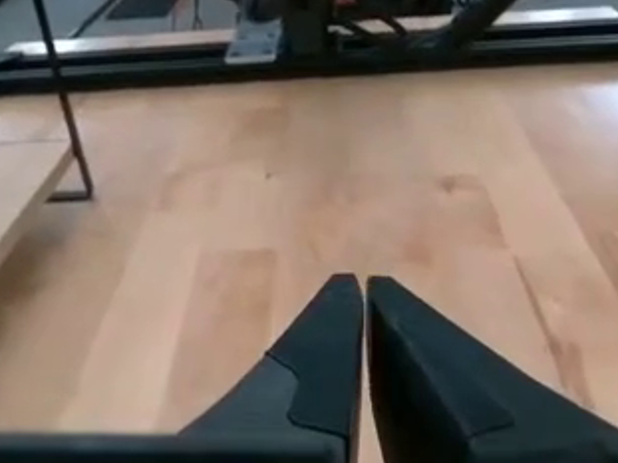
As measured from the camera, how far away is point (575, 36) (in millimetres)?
623

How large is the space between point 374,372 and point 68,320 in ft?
0.986

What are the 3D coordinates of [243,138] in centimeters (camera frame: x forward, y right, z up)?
(53.2, -5.5, 7.8)

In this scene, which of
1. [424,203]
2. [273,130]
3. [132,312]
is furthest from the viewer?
[273,130]

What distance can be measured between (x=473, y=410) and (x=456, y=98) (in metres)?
0.532

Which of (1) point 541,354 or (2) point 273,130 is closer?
(1) point 541,354

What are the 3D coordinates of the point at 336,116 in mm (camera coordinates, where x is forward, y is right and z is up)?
(552, 24, 100)

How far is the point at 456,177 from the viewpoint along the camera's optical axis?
0.457 metres

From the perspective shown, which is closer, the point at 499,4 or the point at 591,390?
the point at 591,390

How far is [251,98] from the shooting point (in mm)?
597

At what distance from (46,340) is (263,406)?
0.315m

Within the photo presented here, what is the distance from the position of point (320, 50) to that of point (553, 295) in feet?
1.212

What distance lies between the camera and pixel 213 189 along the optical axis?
1.522ft

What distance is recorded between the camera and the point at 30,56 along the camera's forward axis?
0.684 m

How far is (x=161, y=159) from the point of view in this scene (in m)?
0.508

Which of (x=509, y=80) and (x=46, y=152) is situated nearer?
(x=46, y=152)

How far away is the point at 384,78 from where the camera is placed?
61.7 cm

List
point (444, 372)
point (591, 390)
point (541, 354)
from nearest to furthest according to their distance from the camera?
1. point (444, 372)
2. point (591, 390)
3. point (541, 354)

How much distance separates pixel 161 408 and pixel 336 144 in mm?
273

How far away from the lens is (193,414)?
29.8 cm

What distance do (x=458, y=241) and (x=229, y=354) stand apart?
15.7 centimetres

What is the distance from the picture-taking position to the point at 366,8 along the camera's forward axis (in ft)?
1.431

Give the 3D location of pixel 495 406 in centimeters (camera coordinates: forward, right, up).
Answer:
(6.5, 1.8, -1.7)
